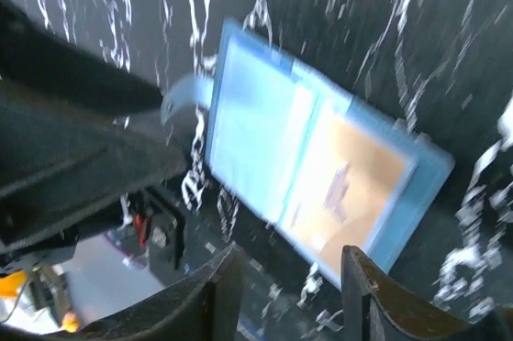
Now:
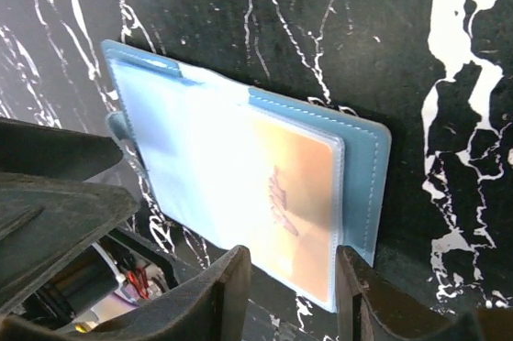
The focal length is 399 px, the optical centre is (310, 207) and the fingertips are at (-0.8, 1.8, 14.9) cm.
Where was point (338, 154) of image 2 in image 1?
[408, 170]
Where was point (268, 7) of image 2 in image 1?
[392, 48]
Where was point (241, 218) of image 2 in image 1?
[295, 194]
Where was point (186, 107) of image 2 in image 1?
[286, 99]
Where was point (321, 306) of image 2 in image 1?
[333, 284]
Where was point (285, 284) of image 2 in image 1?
[307, 259]
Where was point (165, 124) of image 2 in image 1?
[258, 105]
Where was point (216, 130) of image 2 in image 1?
[306, 118]
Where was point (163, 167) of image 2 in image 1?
[236, 137]
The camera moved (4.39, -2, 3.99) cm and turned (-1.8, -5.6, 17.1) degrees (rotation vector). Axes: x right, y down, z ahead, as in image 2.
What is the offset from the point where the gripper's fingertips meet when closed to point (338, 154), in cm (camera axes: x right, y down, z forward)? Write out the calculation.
Match in image 1: (408, 170)
Lens distortion: small
Corrected for the turn = (408, 170) rotated by (1.8, 5.6, -17.1) degrees = (433, 122)
Parallax in x = 433 - 338 = 95 px
Pixels from centre = 433 - 310 = 123 px
Depth = (focal length · move right - pixels from centre · move ahead) / parallax = (399 · 4.39 - 123 · 3.99) / 95 = (1751.61 - 490.77) / 95 = 1260.84 / 95 = 13.3 cm
Right of the camera = (x - centre x) · depth / focal length = (338 - 310) · 13.3 / 399 = 0.9 cm
Down from the camera = (y - centre y) · depth / focal length = (154 - 207) · 13.3 / 399 = -1.8 cm
From the fingertips = (right, down, depth) - fingertips = (0.9, -1.8, 13.3) - (-0.8, 1.8, 14.9) = (1.7, -3.6, -1.6) cm
Would the fingertips close on that exact spot? no
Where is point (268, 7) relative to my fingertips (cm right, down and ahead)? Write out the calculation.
Match in image 1: (392, 48)
Lens distortion: small
Corrected for the turn = (392, 48) rotated by (1.8, 5.6, -17.1) degrees = (380, 7)
Parallax in x = 380 - 268 = 112 px
Pixels from centre = 380 - 310 = 70 px
Depth = (focal length · move right - pixels from centre · move ahead) / parallax = (399 · 4.39 - 70 · 3.99) / 112 = (1751.61 - 279.3) / 112 = 1472.31 / 112 = 13.1 cm
Right of the camera = (x - centre x) · depth / focal length = (268 - 310) · 13.1 / 399 = -1.4 cm
Down from the camera = (y - centre y) · depth / focal length = (7 - 207) · 13.1 / 399 = -6.6 cm
From the fingertips = (right, down, depth) - fingertips = (-1.4, -6.6, 13.1) - (-0.8, 1.8, 14.9) = (-0.6, -8.4, -1.8) cm
Would the fingertips close on that exact spot? no
